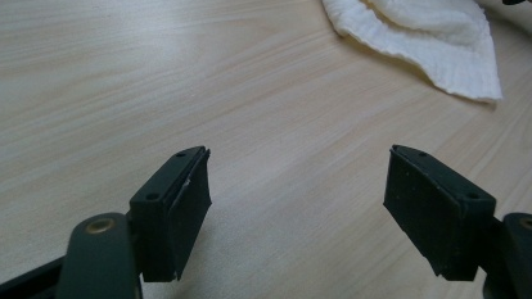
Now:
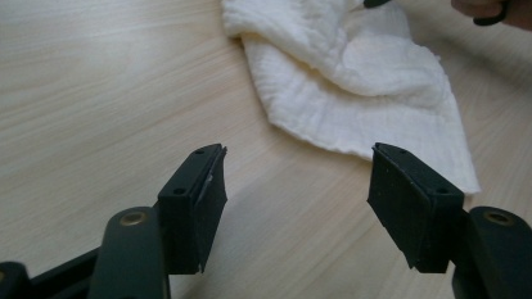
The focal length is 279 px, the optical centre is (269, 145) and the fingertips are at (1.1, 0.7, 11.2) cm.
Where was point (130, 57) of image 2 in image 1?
[201, 47]
